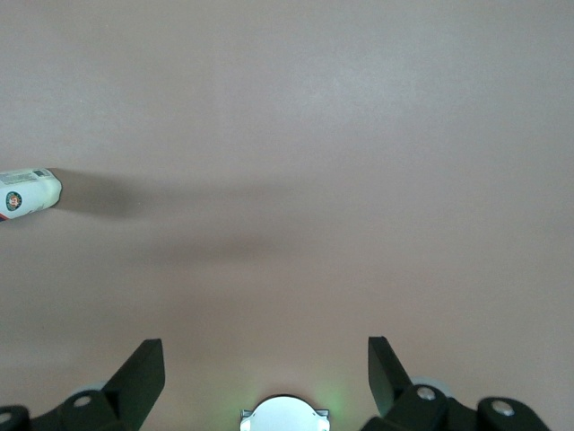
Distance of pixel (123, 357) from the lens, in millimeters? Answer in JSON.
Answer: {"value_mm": 709}
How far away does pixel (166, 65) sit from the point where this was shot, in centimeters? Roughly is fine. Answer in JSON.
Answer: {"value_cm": 57}
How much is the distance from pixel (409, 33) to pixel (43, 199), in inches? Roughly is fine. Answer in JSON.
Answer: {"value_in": 25}
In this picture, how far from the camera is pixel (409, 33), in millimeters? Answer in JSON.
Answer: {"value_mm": 550}
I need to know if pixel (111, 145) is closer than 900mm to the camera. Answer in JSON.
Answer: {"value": true}
